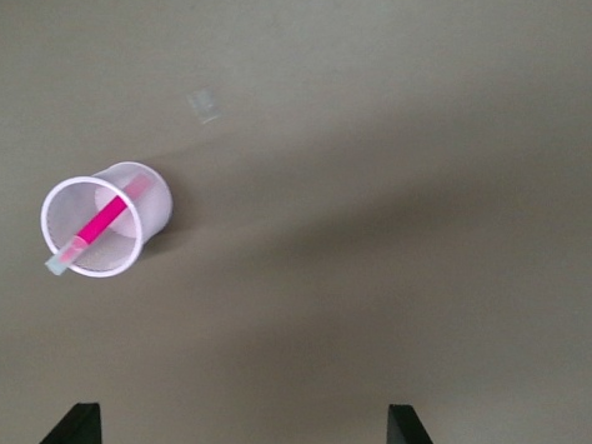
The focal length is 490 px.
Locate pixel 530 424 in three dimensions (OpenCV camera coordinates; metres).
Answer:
(0.262, 0.227, 0.545)

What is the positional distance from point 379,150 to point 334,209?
7.2cm

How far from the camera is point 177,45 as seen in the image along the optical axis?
1.473 feet

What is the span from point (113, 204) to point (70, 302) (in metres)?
0.170

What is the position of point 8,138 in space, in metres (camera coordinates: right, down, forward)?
(-0.296, -0.086, 0.485)

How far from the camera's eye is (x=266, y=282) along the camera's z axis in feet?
1.686

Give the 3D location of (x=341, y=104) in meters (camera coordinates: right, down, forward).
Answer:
(0.042, -0.110, 0.457)

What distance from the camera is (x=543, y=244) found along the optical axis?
48.4 cm

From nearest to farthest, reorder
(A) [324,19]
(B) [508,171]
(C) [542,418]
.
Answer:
(A) [324,19] → (B) [508,171] → (C) [542,418]

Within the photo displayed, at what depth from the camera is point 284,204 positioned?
488 mm

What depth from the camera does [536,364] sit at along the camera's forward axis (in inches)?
20.59

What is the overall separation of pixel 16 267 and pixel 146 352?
17.4 centimetres

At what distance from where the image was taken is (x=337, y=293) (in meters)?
0.513

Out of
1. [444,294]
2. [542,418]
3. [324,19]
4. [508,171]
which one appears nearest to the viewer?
[324,19]

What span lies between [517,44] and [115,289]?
0.467 m

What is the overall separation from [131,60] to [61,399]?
41.2 centimetres

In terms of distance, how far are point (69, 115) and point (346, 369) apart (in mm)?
396

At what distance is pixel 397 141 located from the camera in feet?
1.522

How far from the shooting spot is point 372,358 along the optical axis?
0.533 m

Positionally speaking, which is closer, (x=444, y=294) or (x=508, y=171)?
(x=508, y=171)

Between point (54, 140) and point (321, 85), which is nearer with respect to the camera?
point (321, 85)

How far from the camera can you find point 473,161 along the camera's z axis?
1.526 feet

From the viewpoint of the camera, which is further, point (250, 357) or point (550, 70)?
point (250, 357)
